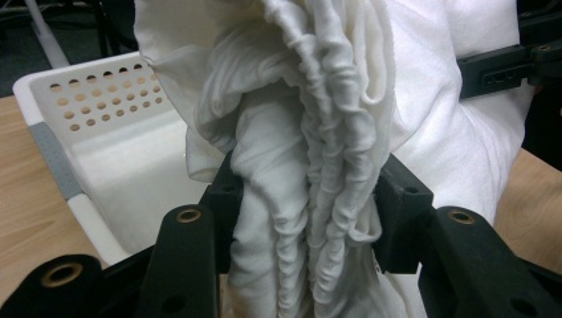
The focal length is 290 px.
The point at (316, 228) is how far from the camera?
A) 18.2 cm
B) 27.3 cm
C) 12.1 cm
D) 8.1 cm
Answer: D
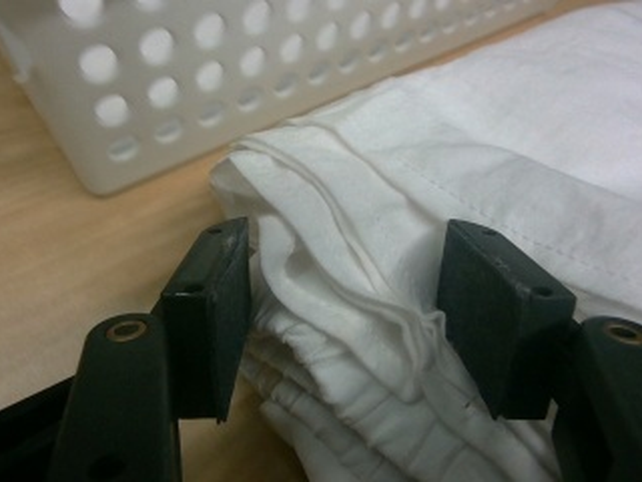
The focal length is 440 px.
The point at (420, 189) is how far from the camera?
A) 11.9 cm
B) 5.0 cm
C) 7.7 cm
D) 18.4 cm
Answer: A
